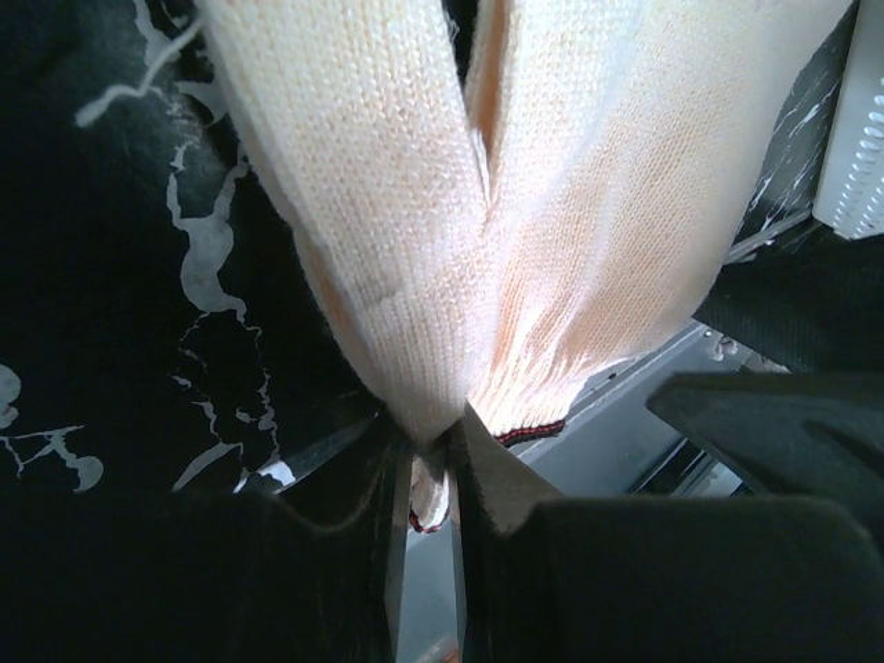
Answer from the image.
Operator: Find the depth of the cream knit glove at column 489, row 276.
Robot: The depth is 9.8 centimetres.
Operator: What lateral offset separates the cream knit glove at column 489, row 276 from the gripper's fingertips?
Robot: Approximately 1.1 centimetres right.
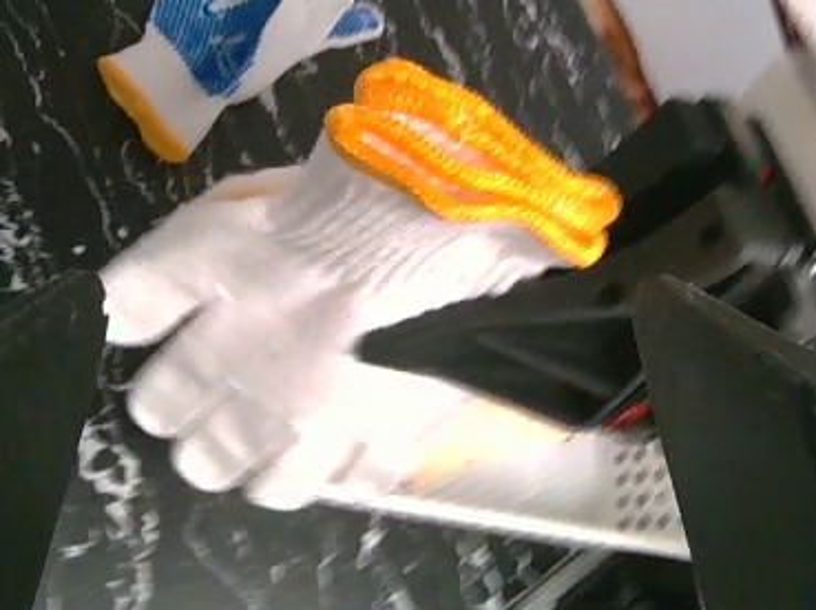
Operator: Find the depth of the glove at column 220, row 43.
Robot: The depth is 55.6 centimetres.
Operator: What lateral offset separates the glove at column 220, row 43 from the gripper's fingertips?
Robot: Approximately 10.0 centimetres left.
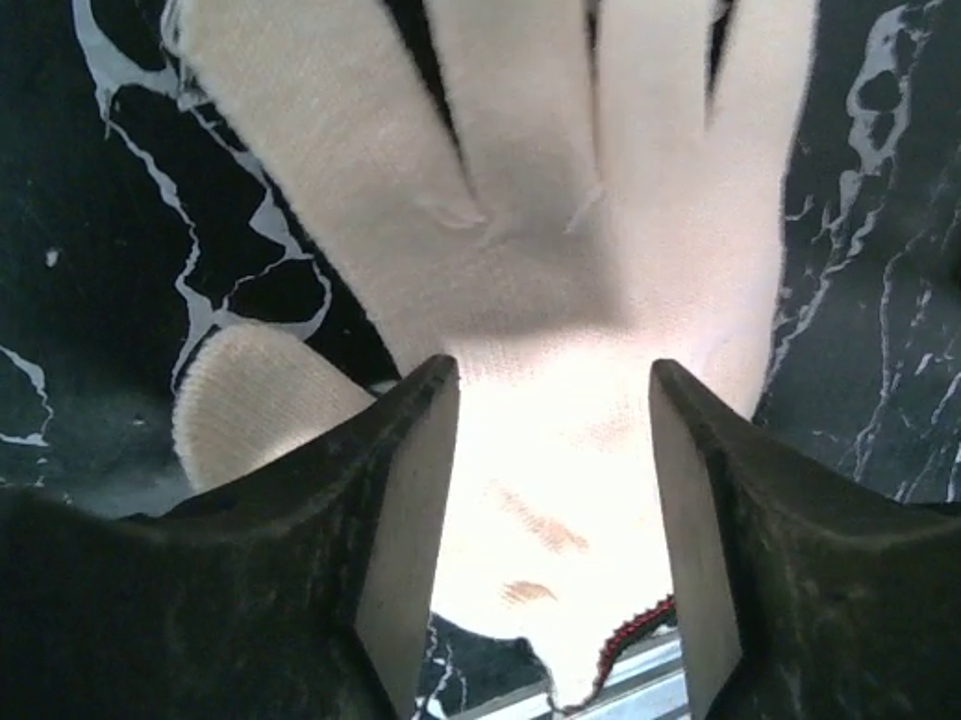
Operator: Find the depth of the white glove.
Robot: The depth is 15.2 centimetres.
Operator: What lateral offset separates the white glove from the gripper's fingertips?
Robot: Approximately 0.9 centimetres right.
